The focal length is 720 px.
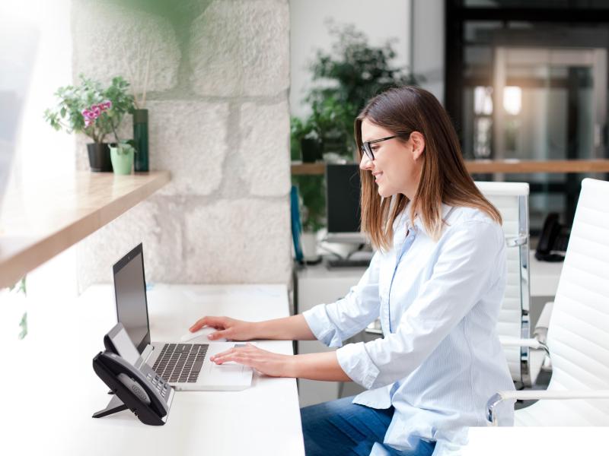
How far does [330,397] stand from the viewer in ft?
9.44

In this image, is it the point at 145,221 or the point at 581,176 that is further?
the point at 581,176

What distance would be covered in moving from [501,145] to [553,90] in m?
0.56

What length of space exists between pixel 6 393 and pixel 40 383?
0.08 metres

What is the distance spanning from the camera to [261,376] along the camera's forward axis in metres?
1.61

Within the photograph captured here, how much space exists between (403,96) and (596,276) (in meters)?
0.73

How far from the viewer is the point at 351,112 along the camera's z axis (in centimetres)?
321

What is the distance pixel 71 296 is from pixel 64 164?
47cm

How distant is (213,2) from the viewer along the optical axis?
2479 mm

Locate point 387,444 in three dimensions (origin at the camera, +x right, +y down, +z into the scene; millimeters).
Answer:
(188, 489, 1618)

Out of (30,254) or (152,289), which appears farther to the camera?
(152,289)

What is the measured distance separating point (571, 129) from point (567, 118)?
8cm

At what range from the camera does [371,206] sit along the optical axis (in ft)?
6.27

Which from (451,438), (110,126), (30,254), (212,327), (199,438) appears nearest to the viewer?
(30,254)

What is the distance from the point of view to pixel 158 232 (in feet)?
8.36

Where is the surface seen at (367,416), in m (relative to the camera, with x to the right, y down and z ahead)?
(0.16, 0.47, 1.78)

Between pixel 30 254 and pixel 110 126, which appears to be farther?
pixel 110 126

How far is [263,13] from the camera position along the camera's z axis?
249 centimetres

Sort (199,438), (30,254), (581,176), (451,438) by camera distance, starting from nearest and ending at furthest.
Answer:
(30,254) → (199,438) → (451,438) → (581,176)

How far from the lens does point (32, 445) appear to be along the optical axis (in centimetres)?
126

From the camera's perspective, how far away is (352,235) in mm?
3012

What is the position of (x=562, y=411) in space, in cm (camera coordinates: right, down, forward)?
(70, 50, 196)

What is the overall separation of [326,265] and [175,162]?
32.9 inches
